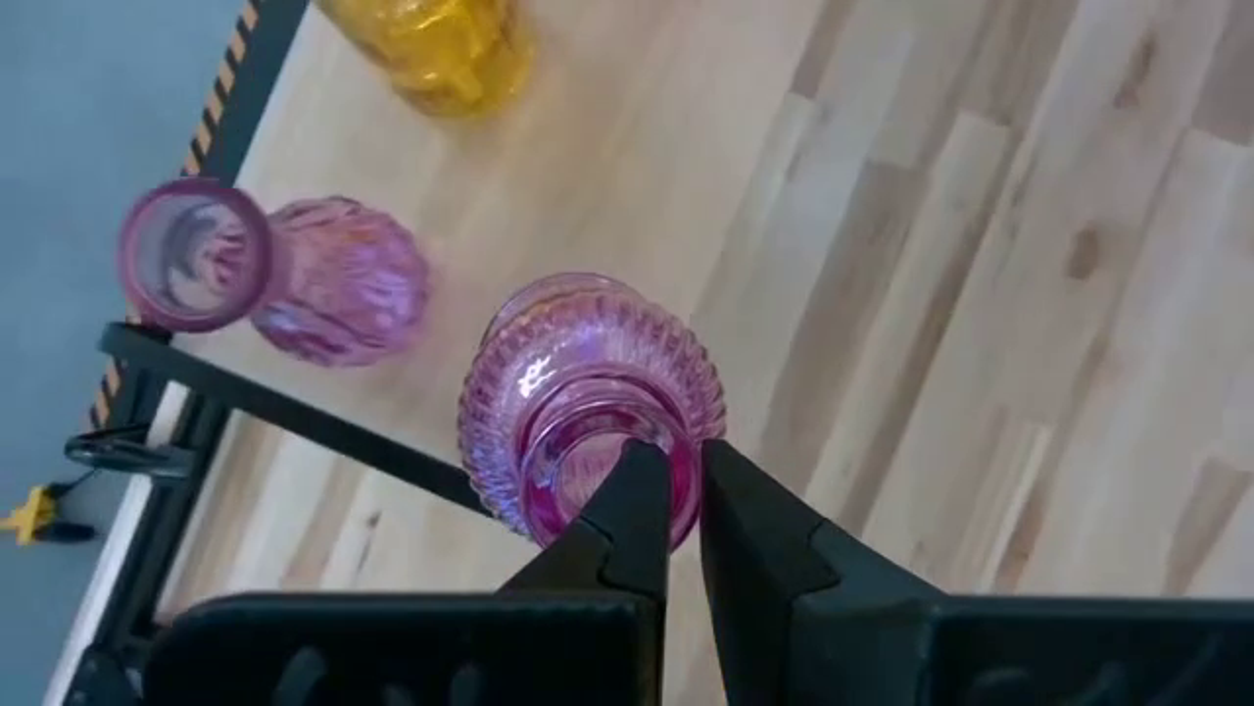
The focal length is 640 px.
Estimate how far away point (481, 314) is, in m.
0.259
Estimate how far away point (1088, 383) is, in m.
0.402
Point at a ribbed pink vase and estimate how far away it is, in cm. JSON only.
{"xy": [310, 267], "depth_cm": 18.5}
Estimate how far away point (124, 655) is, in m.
0.390
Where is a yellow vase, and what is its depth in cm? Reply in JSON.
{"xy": [451, 46], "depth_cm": 20.5}
